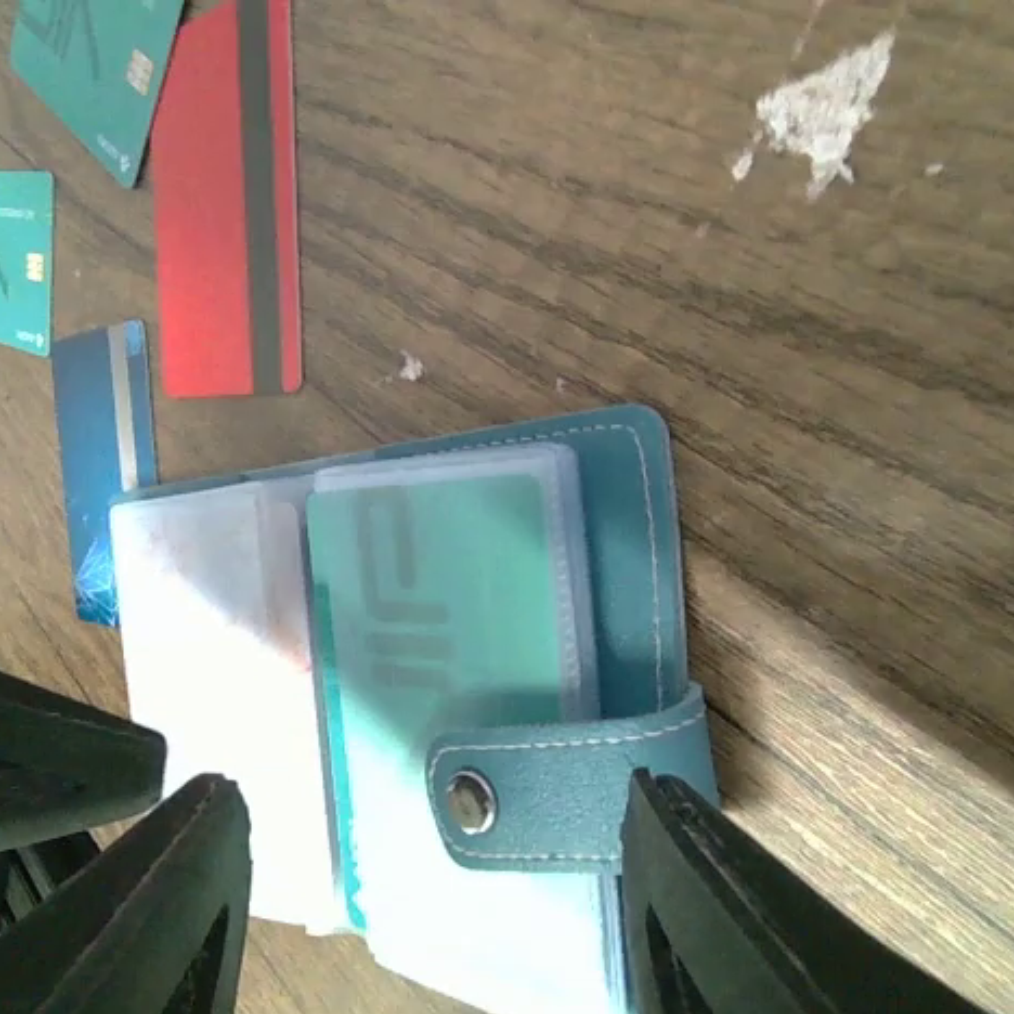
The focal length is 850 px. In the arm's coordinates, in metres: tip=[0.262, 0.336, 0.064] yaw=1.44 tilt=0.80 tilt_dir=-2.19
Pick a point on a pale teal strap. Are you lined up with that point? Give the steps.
Pale teal strap: at (553, 781)
Spot straight below the gripper: (587, 750)
Gap right in the image ≈ -0.005 m
Gap up in the image ≈ -0.006 m
Image right, in the arm's axes = (cos(yaw), sin(yaw)) = (cos(1.44), sin(1.44)) = (0.130, 0.991)
Image up, in the arm's axes = (-sin(yaw), cos(yaw)) = (-0.991, 0.130)
Move = gap right * image right + gap up * image up = -0.005 * (0.130, 0.991) + (-0.006) * (-0.991, 0.130) = (0.005, -0.006) m
Goal = tip + move = (0.262, 0.336) + (0.005, -0.006) = (0.267, 0.330) m
Distance to move = sqrt(0.005^2 + (-0.006)^2) = 0.008 m
Lined up (within 0.02 m)? 0.008 < 0.02, so yes
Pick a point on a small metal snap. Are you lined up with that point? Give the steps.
Small metal snap: at (473, 802)
Spot straight below the gripper: (587, 750)
Gap right in the image ≈ -0.018 m
Gap up in the image ≈ -0.012 m
Image right, in the arm's axes = (cos(yaw), sin(yaw)) = (cos(1.44), sin(1.44)) = (0.130, 0.991)
Image up, in the arm's axes = (-sin(yaw), cos(yaw)) = (-0.991, 0.130)
Move = gap right * image right + gap up * image up = -0.018 * (0.130, 0.991) + (-0.012) * (-0.991, 0.130) = (0.010, -0.019) m
Goal = tip + move = (0.262, 0.336) + (0.010, -0.019) = (0.272, 0.317) m
Distance to move = sqrt(0.010^2 + (-0.019)^2) = 0.021 m
Lined up (within 0.02 m)? 0.021 >= 0.02, so no
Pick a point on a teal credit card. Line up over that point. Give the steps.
Teal credit card: at (92, 55)
Spot straight below the gripper: (587, 750)
Gap right in the image ≈ -0.163 m
Gap up in the image ≈ 0.145 m
Image right, in the arm's axes = (cos(yaw), sin(yaw)) = (cos(1.44), sin(1.44)) = (0.130, 0.991)
Image up, in the arm's axes = (-sin(yaw), cos(yaw)) = (-0.991, 0.130)
Move = gap right * image right + gap up * image up = -0.163 * (0.130, 0.991) + 0.145 * (-0.991, 0.130) = (-0.165, -0.143) m
Goal = tip + move = (0.262, 0.336) + (-0.165, -0.143) = (0.097, 0.193) m
Distance to move = sqrt((-0.165)^2 + (-0.143)^2) = 0.218 m
Lined up before the move (within 0.02 m)? 0.218 >= 0.02, so no
